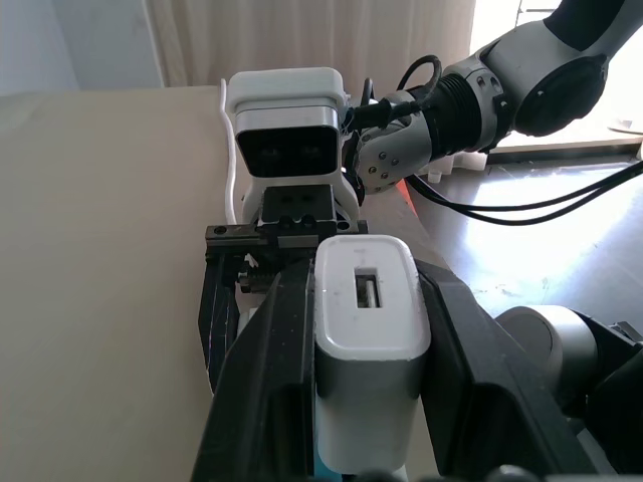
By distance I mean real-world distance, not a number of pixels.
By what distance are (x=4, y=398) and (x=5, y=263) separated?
0.12 metres

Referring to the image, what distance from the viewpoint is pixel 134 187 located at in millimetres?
343

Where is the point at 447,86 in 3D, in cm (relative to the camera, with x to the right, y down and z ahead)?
(8.7, -10.8, 27.3)

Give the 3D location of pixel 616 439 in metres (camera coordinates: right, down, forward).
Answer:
(0.217, 0.146, 0.288)

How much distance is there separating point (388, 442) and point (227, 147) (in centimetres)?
37.2

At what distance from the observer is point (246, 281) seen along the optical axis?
19.7 cm

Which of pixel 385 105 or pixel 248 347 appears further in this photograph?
pixel 385 105

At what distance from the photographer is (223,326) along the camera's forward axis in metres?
0.17

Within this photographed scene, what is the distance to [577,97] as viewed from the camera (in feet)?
0.88

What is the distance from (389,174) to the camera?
10.98 inches

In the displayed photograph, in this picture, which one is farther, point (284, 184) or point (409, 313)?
point (284, 184)

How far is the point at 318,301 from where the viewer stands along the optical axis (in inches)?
3.15

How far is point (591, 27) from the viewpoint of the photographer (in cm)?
24.8

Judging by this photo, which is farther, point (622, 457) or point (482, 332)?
point (622, 457)

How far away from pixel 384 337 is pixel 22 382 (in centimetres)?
19.6

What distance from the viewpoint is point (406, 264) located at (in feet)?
0.29

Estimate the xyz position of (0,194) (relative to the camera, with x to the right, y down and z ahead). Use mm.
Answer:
(-275, -41, 335)

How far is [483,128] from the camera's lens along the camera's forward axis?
0.28m

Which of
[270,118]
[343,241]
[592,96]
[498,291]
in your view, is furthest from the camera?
[498,291]

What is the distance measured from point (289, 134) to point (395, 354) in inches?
4.24

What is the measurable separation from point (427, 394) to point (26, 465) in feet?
0.55

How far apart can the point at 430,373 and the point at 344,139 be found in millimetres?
135

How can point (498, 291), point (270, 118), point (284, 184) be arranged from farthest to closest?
point (498, 291), point (284, 184), point (270, 118)
